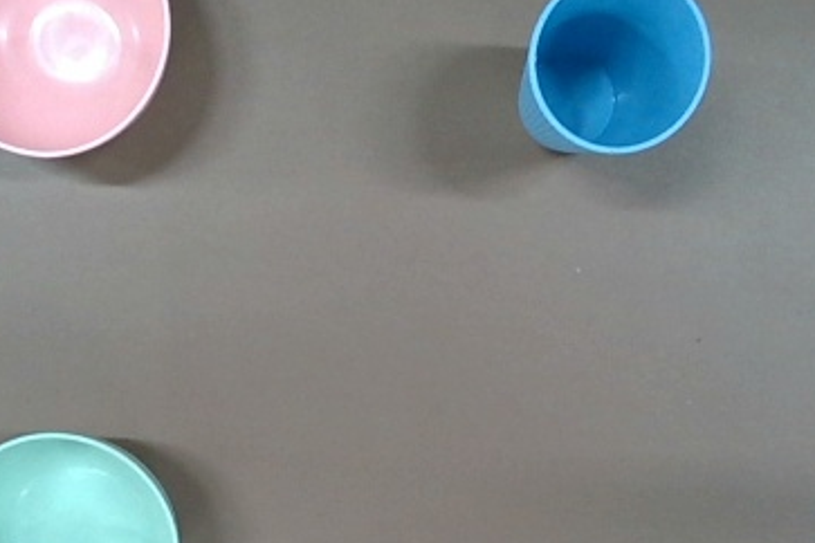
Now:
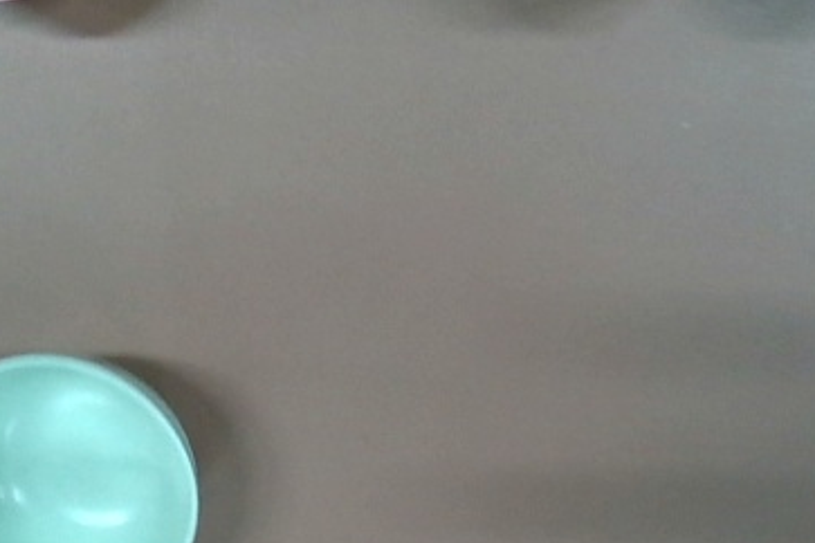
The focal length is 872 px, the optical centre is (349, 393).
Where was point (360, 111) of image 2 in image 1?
[324, 249]
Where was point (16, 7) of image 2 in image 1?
[59, 163]
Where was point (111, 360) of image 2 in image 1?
[113, 441]
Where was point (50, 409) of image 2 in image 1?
[59, 480]
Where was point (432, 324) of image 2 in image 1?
[377, 420]
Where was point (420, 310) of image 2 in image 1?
[369, 408]
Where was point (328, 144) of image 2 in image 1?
[298, 274]
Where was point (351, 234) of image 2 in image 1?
[314, 345]
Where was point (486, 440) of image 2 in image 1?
[421, 519]
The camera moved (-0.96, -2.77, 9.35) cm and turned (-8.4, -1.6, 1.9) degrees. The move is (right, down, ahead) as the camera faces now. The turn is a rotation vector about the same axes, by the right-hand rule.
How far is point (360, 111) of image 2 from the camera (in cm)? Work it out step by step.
Same point in image 1: (324, 249)
Lens distortion: small
Without the rotation = (324, 249) rotated by (8.4, 1.6, -1.9) degrees = (341, 114)
Disparity in x = 341 - 360 = -19 px
Pixels from centre = 341 - 349 = -8 px
Depth = (focal length × move right - pixels from centre × move ahead) / disparity = (872 × (-0.96) - (-8) × 9.35) / (-19) = (-837.12 - (-74.8)) / (-19) = -762.32 / (-19) = 40.1 cm
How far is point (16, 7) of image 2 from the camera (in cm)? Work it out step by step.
Same point in image 1: (59, 163)
Lens distortion: small
Without the rotation = (59, 163) rotated by (8.4, 1.6, -1.9) degrees = (62, 33)
Disparity in x = 62 - 16 = 46 px
Pixels from centre = 62 - 349 = -287 px
Depth = (focal length × move right - pixels from centre × move ahead) / disparity = (872 × (-0.96) - (-287) × 9.35) / 46 = (-837.12 - (-2683.45)) / 46 = 1846.33 / 46 = 40.1 cm
